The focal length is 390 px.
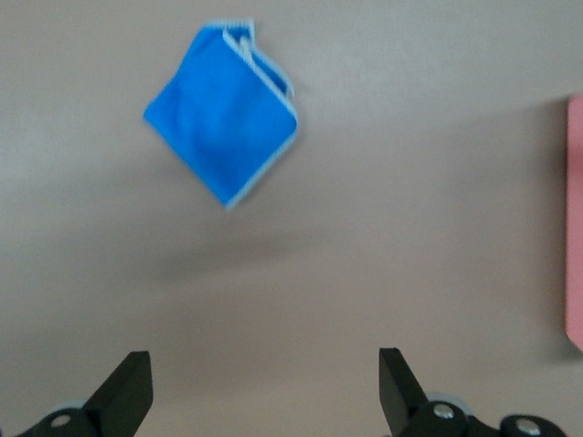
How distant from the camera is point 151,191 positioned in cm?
44.0

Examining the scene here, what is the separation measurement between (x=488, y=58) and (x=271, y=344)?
16.23 inches

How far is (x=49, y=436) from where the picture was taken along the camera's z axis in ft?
0.320

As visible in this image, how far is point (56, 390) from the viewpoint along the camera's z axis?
510 mm

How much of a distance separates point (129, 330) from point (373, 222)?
1.087 feet

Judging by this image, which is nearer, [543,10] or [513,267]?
[543,10]

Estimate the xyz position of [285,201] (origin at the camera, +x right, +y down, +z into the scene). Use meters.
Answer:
(-0.007, -0.020, 0.442)

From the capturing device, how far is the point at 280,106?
400 millimetres

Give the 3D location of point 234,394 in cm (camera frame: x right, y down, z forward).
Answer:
(-7.6, 23.3, 51.1)

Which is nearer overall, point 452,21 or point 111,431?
point 111,431

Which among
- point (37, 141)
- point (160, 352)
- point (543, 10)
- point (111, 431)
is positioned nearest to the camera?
point (111, 431)

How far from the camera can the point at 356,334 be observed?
48.6cm

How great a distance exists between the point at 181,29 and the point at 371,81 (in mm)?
206

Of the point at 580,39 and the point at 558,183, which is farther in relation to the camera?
the point at 558,183

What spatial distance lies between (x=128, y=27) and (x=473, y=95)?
370mm

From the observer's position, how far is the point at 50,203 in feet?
1.451

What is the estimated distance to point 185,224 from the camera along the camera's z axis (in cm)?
45.0

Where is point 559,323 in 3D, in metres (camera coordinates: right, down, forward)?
(0.337, 0.133, 0.482)

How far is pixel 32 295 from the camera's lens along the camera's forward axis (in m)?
0.474

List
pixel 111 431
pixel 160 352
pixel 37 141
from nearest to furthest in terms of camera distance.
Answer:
1. pixel 111 431
2. pixel 37 141
3. pixel 160 352

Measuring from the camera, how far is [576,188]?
0.416 meters

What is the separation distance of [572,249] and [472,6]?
0.965ft

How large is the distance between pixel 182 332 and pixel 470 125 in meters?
0.419
